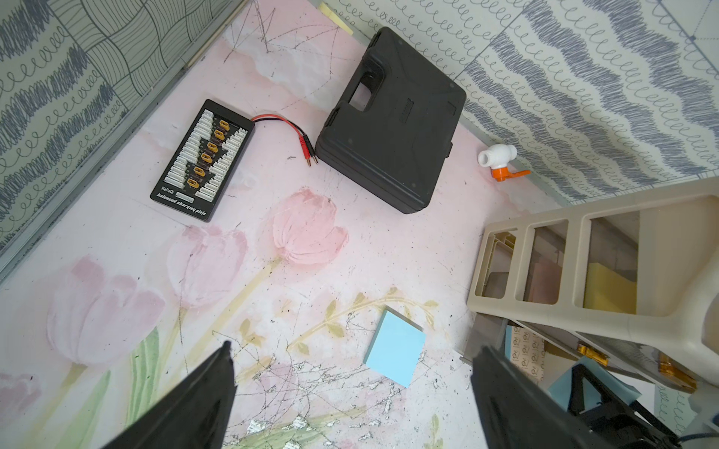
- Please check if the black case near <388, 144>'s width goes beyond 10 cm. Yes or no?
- Yes.
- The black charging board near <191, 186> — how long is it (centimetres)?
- 14.2 cm.
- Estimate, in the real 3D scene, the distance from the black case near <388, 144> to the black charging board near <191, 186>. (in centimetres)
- 26.5 cm.
